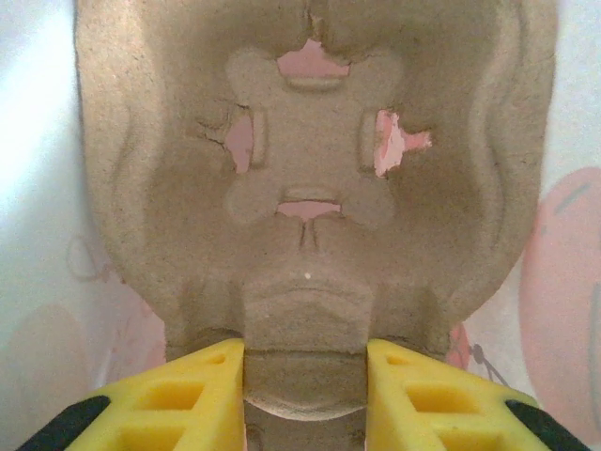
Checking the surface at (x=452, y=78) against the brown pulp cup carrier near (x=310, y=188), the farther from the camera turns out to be the brown pulp cup carrier near (x=310, y=188).
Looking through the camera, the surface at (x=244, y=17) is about 9.4 centimeters away.
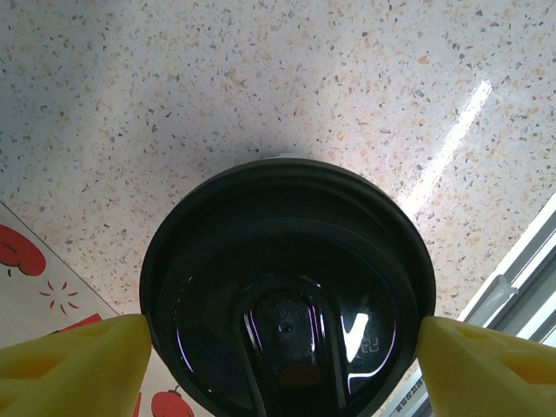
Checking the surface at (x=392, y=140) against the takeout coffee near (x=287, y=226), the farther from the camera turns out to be the surface at (x=392, y=140).
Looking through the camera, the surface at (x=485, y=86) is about 18.1 centimeters away.
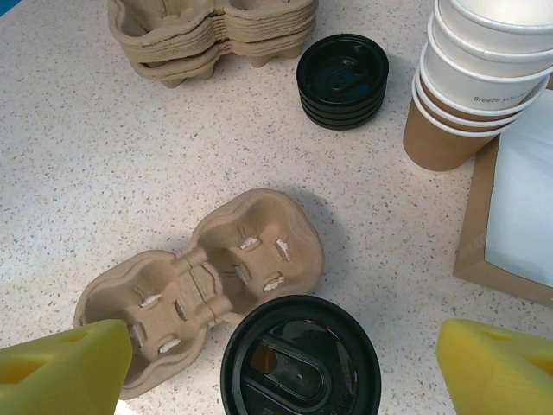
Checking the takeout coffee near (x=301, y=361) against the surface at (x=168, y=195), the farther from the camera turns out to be the surface at (x=168, y=195).
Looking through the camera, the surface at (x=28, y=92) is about 43.6 centimeters away.
